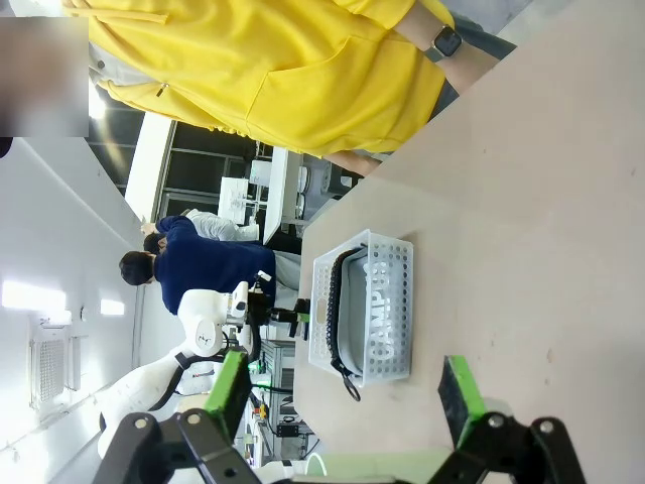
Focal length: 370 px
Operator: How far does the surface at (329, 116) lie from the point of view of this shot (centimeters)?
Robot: Maybe 58.9 cm.
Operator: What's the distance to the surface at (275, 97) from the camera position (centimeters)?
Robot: About 55.4 cm from the camera.
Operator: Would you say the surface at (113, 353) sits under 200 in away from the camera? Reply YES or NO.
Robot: YES.
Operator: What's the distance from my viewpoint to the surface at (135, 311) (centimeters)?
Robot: Close to 507.8 cm.
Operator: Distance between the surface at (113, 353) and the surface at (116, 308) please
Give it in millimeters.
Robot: roughly 593 mm
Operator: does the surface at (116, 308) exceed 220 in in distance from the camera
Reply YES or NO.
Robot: NO.
